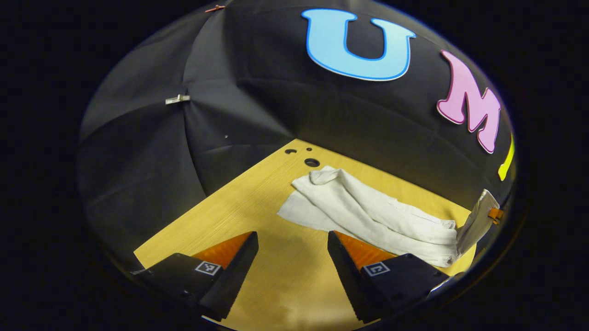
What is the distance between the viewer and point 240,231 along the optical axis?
0.256 meters

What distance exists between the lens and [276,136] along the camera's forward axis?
24.22 inches

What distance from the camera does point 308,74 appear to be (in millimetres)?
352

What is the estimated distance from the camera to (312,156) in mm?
537

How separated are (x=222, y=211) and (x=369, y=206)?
354mm

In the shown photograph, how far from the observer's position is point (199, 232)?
0.231 metres

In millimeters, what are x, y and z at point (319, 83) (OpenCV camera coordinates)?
(74, -285, 366)

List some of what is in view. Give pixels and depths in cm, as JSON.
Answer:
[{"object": "table", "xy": [239, 202], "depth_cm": 32.0}, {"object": "trousers", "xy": [368, 211], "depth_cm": 32.1}]

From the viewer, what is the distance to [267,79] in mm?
422

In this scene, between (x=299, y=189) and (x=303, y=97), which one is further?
(x=303, y=97)

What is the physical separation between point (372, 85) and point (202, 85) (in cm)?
60.0

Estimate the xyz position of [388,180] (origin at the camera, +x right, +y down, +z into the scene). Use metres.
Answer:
(0.338, 0.048, 0.454)

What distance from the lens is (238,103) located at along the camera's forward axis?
50.8 centimetres

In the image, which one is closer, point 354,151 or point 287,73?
point 287,73

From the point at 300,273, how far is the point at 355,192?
0.249m

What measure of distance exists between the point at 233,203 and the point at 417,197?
58.2cm

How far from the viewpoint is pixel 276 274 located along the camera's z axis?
0.191m

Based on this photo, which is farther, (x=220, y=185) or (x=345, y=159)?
(x=220, y=185)
